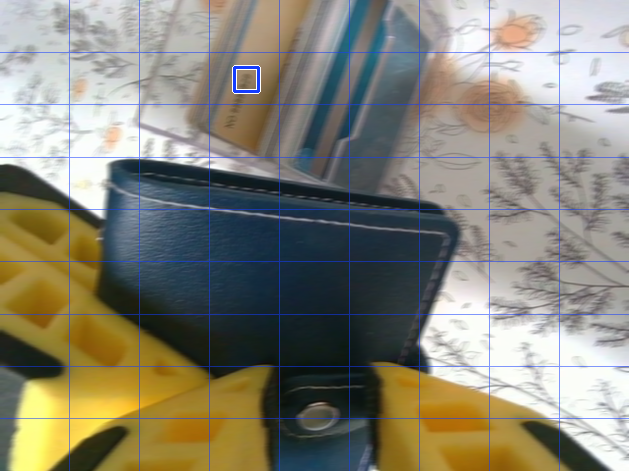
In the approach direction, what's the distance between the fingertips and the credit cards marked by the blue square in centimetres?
11.0 centimetres
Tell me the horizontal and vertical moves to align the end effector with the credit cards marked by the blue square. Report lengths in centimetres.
Left: 3.1 centimetres, up: 6.3 centimetres
